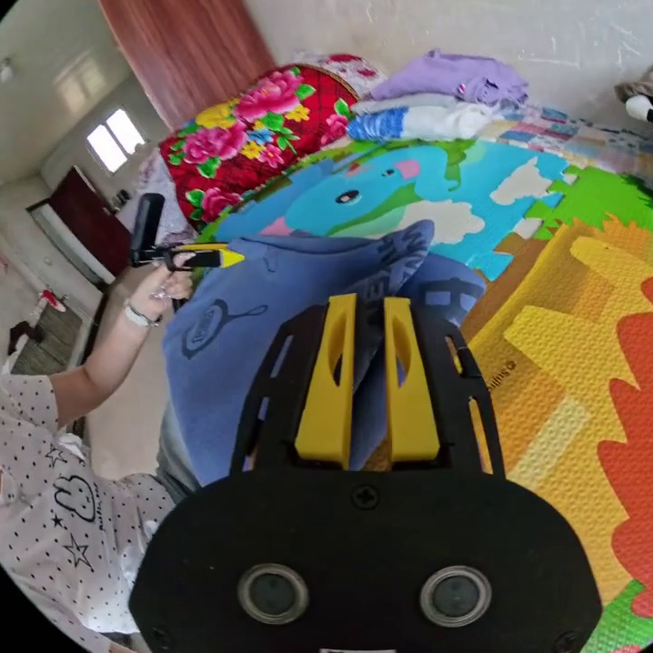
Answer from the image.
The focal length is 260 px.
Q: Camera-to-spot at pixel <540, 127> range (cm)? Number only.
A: 34.2
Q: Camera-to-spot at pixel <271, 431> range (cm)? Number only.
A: 6.8
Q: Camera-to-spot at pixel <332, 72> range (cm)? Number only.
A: 61.7
